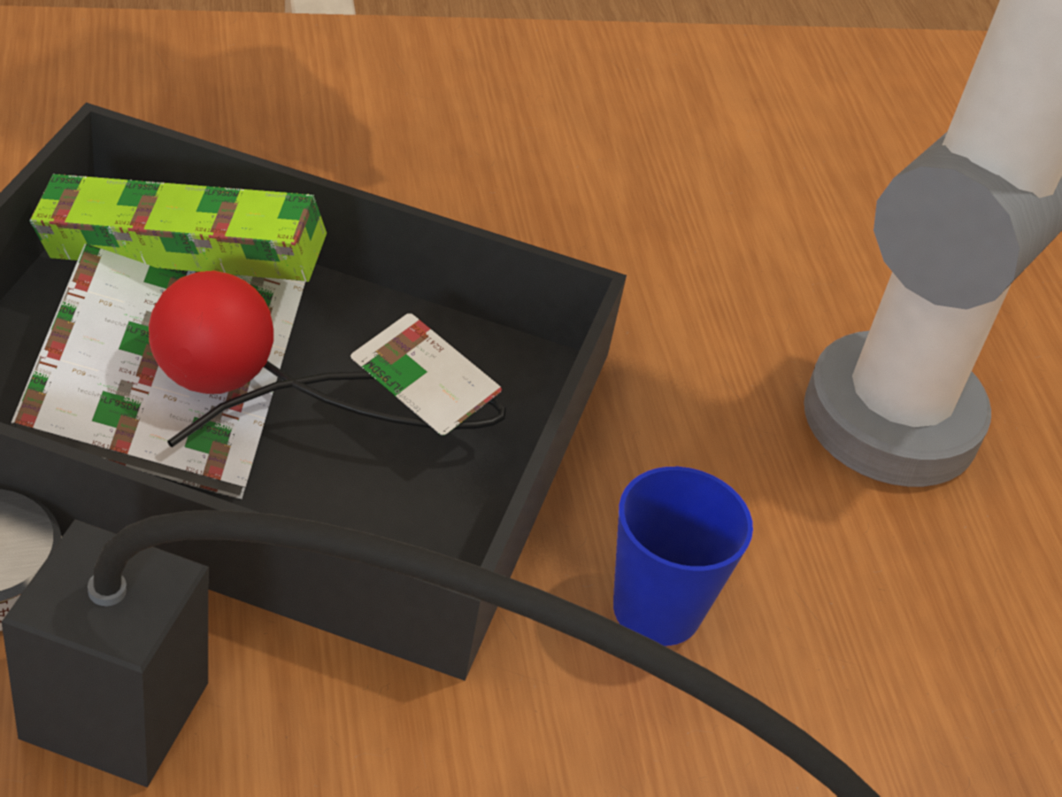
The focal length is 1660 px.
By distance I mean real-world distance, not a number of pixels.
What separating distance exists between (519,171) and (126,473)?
1.579ft

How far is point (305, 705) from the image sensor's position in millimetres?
932

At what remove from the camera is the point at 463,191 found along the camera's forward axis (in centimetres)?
127.4

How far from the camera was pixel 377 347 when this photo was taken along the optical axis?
3.509 feet

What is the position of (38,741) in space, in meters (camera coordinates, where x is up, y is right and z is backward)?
(-0.183, -0.262, -0.884)

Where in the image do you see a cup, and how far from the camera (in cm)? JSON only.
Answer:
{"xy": [681, 534], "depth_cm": 100.8}

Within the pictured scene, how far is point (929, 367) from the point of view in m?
1.071

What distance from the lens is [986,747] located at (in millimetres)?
976

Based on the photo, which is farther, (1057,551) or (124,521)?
(1057,551)

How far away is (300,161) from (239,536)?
0.570 m

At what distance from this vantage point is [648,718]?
0.957 meters

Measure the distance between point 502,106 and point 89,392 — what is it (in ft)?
1.580

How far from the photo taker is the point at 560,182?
4.261 feet

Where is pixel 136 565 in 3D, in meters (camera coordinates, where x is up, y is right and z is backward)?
(-0.085, -0.202, -0.849)

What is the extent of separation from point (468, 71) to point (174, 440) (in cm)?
51.6

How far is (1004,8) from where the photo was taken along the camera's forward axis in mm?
919

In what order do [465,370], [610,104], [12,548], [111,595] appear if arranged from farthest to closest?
[610,104]
[465,370]
[12,548]
[111,595]

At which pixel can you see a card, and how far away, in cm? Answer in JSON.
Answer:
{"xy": [426, 374], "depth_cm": 106.0}

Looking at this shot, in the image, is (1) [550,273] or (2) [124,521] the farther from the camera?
(1) [550,273]
